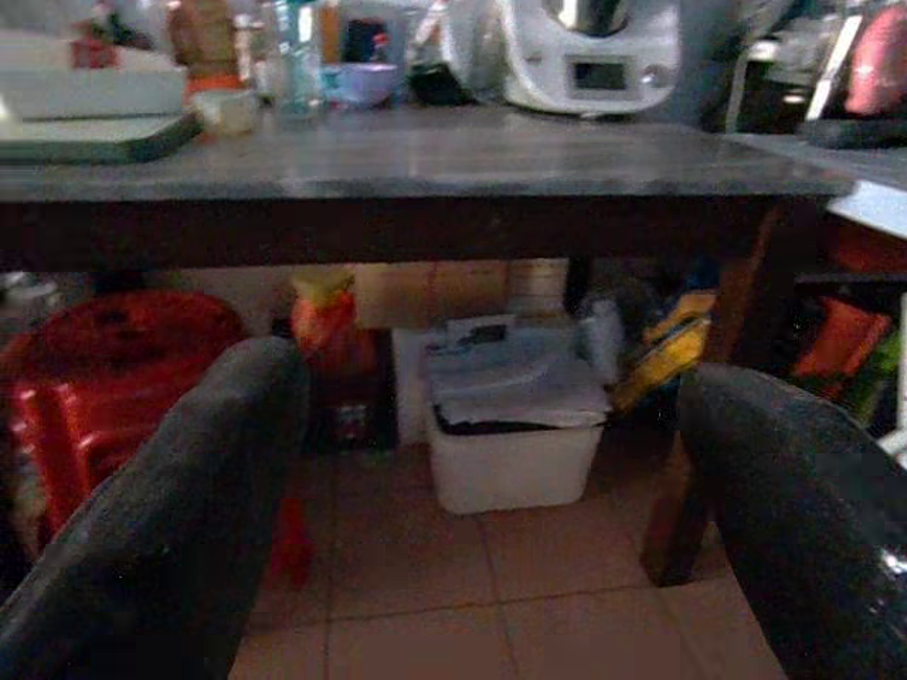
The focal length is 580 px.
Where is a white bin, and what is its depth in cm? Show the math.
Location: (510, 438)
Endpoints: (429, 459), (587, 476)
Size in pixels = √((587 − 429)² + (476 − 459)²) = 159 px
Physical size ≈ 30.7 cm
Depth = focal length × physical size ÷ size in pixels = 580 × 30.7 ÷ 159 = 112.0 cm
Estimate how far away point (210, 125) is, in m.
0.703
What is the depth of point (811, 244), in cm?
64.9
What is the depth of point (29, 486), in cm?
80.1
